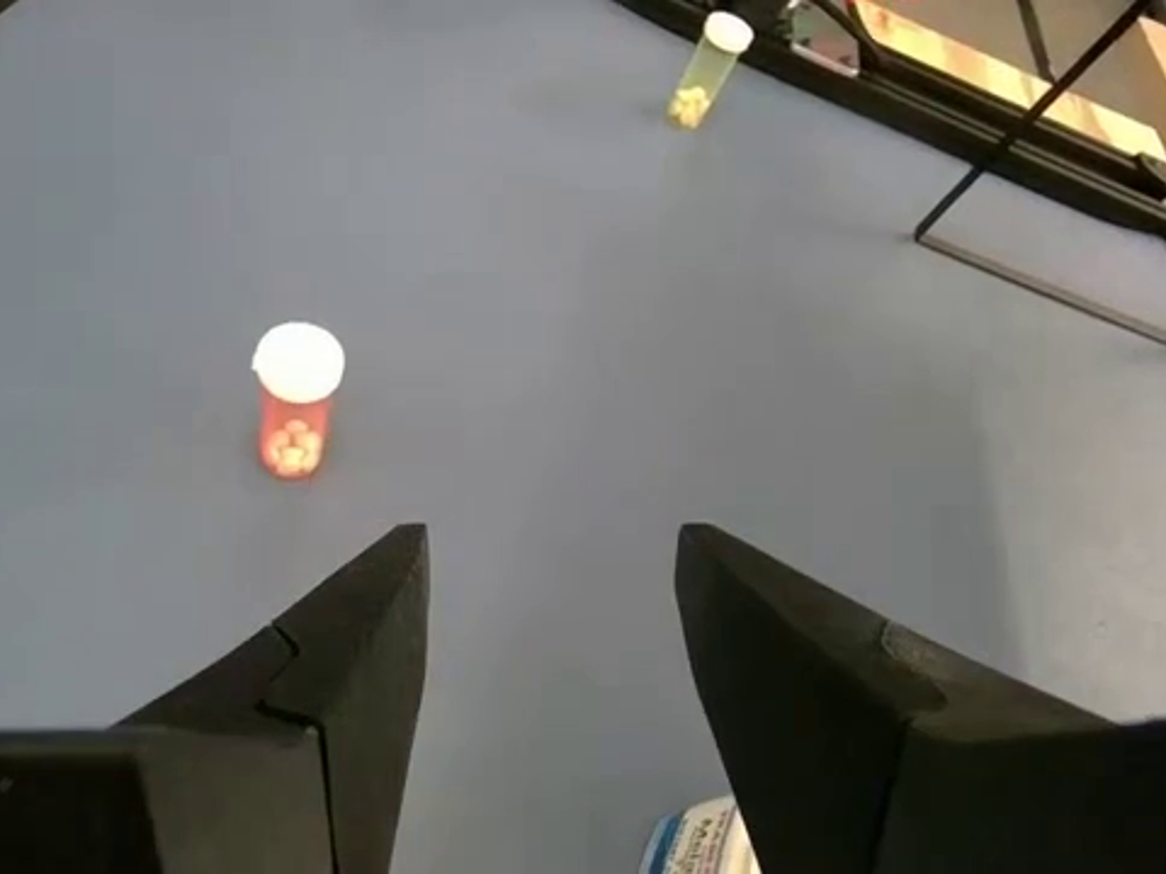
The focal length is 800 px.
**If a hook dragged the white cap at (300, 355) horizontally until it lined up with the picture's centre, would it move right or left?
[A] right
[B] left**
A

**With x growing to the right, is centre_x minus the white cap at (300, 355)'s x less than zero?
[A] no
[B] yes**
A

